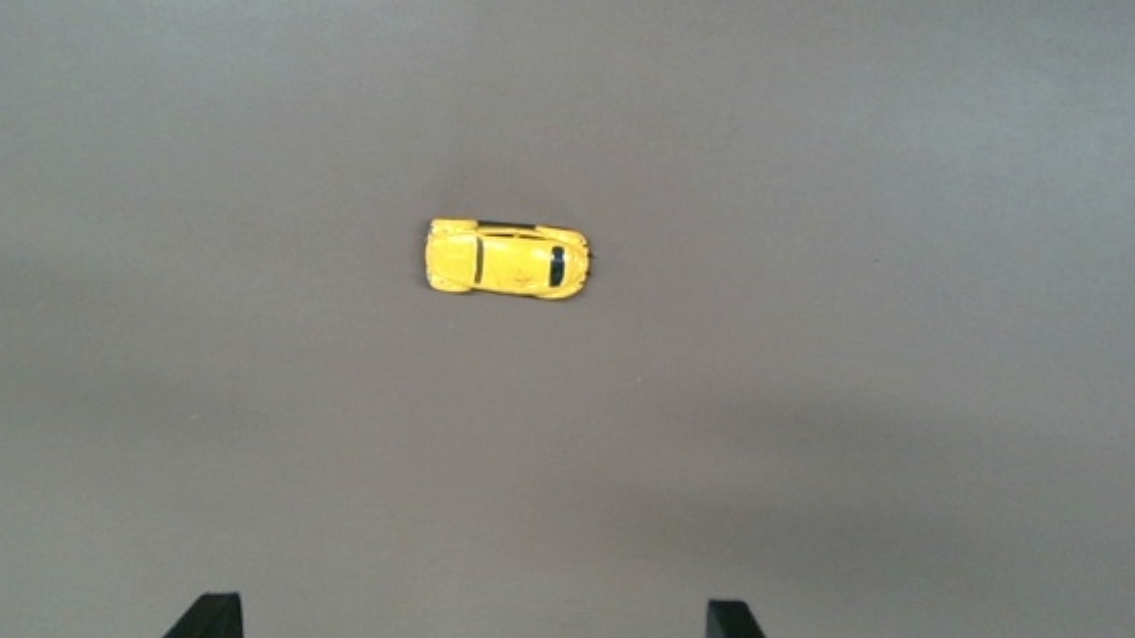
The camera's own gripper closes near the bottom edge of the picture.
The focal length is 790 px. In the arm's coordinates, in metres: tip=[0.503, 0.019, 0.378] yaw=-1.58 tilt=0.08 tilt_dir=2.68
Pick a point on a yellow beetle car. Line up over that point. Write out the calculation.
Yellow beetle car: pixel (494, 255)
Spot straight below the gripper: (530, 312)
Gap right in the image ~ -0.021 m
Gap up in the image ~ 0.042 m
Image right, in the arm's axes = (cos(yaw), sin(yaw)) = (cos(-1.58), sin(-1.58)) = (-0.009, -1.000)
Image up, in the arm's axes = (-sin(yaw), cos(yaw)) = (1.000, -0.009)
Move = gap right * image right + gap up * image up = -0.021 * (-0.009, -1.000) + 0.042 * (1.000, -0.009) = (0.042, 0.021) m
Target = tip + move = (0.503, 0.019) + (0.042, 0.021) = (0.545, 0.040) m
Length of the move = sqrt(0.042**2 + 0.021**2) = 0.047 m
Lined up to begin with (within 0.02 m)? 0.047 >= 0.02, so no
